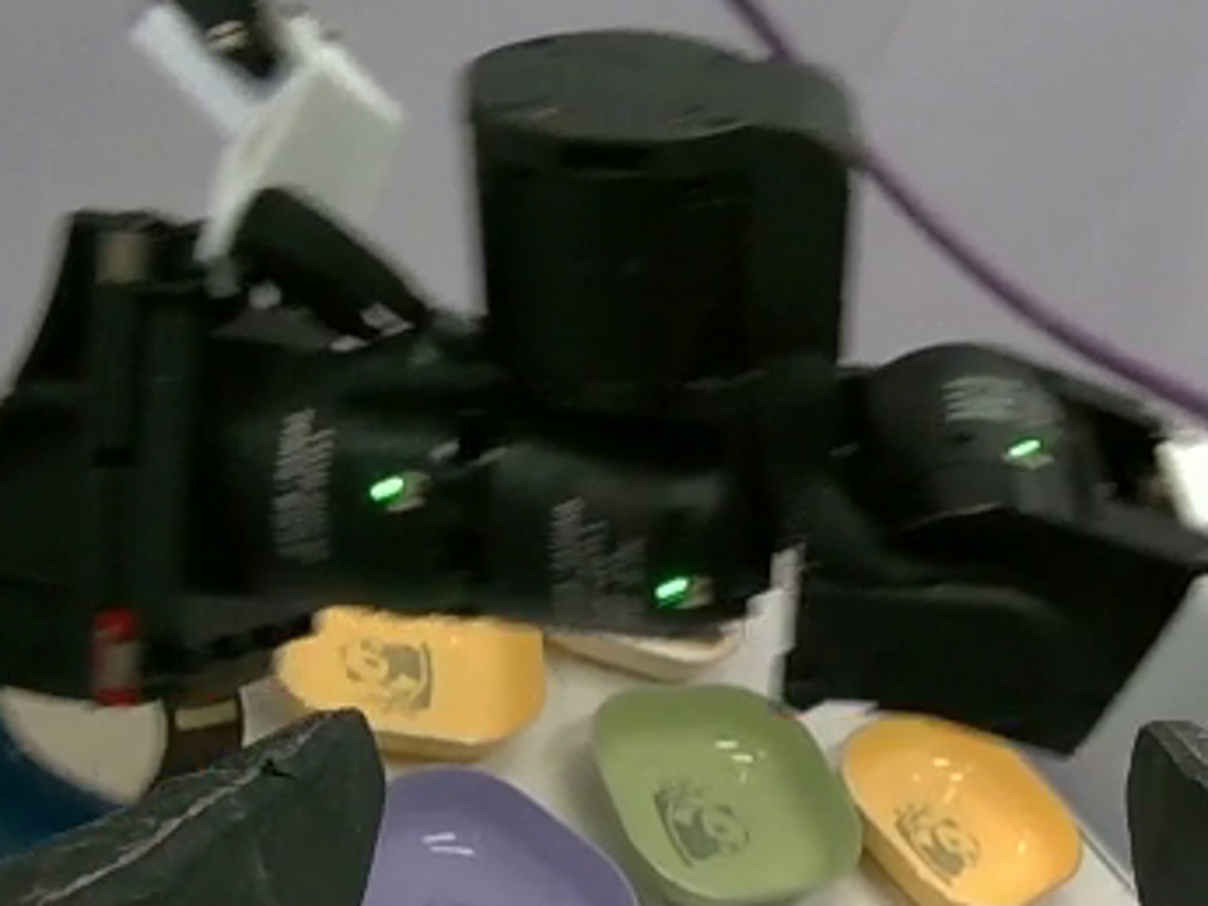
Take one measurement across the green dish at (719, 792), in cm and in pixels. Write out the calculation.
True size ~ 13.1 cm
Opposite edges: (615, 813), (840, 774)
Size in pixels = sqrt((840 - 615)**2 + (813 - 774)**2) = 228 px
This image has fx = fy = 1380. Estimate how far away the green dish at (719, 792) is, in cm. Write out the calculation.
Depth = focal length * true size / size in pixels = 1380 * 13.1 / 228 = 79.3 cm
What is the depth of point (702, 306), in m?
0.237
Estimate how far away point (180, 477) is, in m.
0.258
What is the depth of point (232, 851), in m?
0.115
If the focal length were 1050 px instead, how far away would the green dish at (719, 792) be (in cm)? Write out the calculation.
Depth = focal length * true size / size in pixels = 1050 * 13.1 / 228 = 60.3 cm
